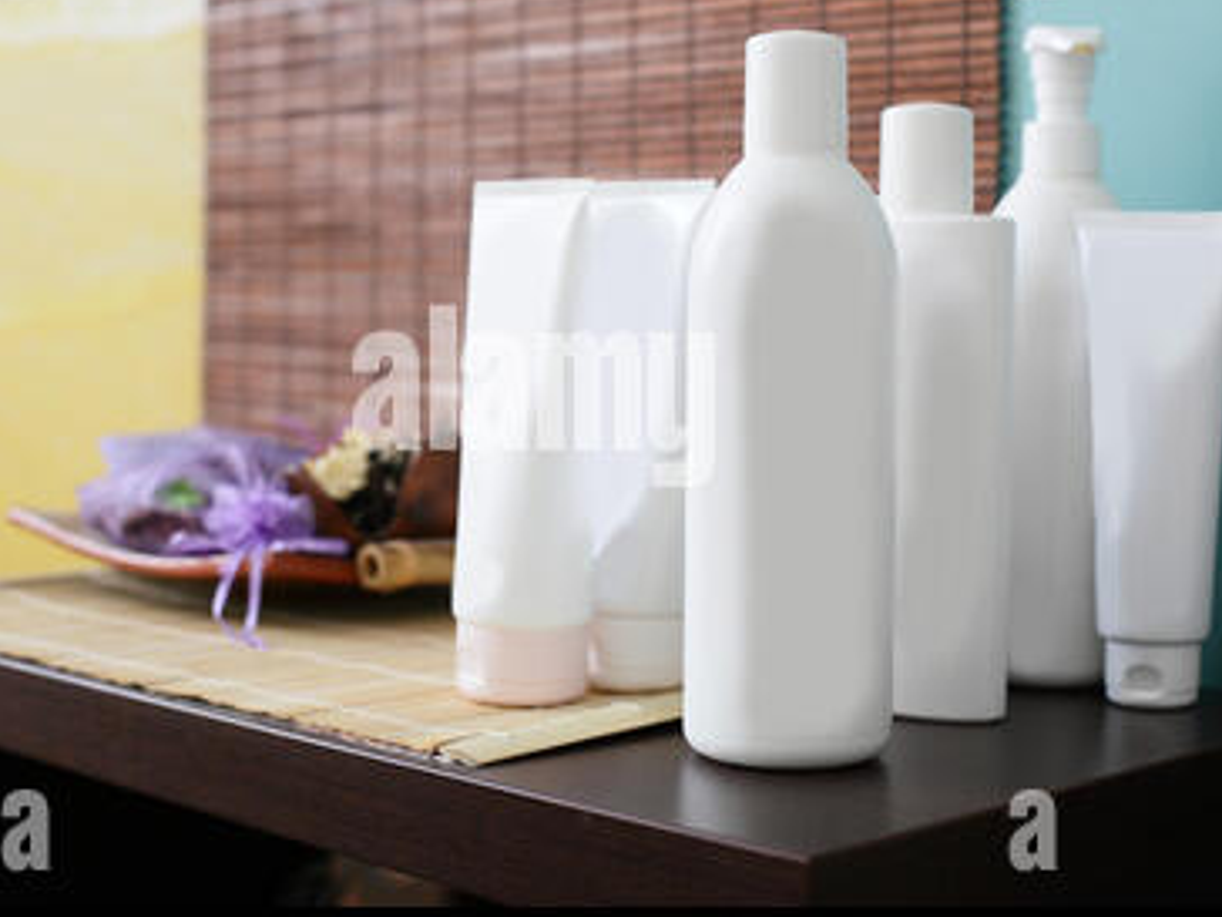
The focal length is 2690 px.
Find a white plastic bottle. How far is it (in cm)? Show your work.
Position in the image: (787, 434)
Edges: (787, 764), (793, 31)
Apparent size = sqrt((793 - 787)^2 + (764 - 31)^2) = 733 px
Actual size ≈ 21.0 cm
Distance from the camera = focal length * actual size / apparent size = 2690 * 21.0 / 733 = 77.1 cm
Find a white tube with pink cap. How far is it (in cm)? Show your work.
Position in the image: (518, 455)
Edges: (518, 703), (525, 186)
Apparent size = sqrt((525 - 518)^2 + (703 - 186)^2) = 517 px
Actual size ≈ 16.3 cm
Distance from the camera = focal length * actual size / apparent size = 2690 * 16.3 / 517 = 84.8 cm
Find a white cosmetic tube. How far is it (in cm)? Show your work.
Position in the image: (636, 421)
Edges: (636, 690), (642, 186)
Apparent size = sqrt((642 - 636)^2 + (690 - 186)^2) = 504 px
Actual size ≈ 16.3 cm
Distance from the camera = focal length * actual size / apparent size = 2690 * 16.3 / 504 = 87.0 cm
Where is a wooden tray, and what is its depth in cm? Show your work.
Position in the image: (172, 565)
Edges: (11, 522), (357, 582)
Apparent size = sqrt((357 - 11)^2 + (582 - 522)^2) = 351 px
Actual size ≈ 14.1 cm
Distance from the camera = focal length * actual size / apparent size = 2690 * 14.1 / 351 = 108.1 cm
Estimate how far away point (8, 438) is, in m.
1.382
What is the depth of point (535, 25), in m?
1.159
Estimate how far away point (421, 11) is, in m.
1.217
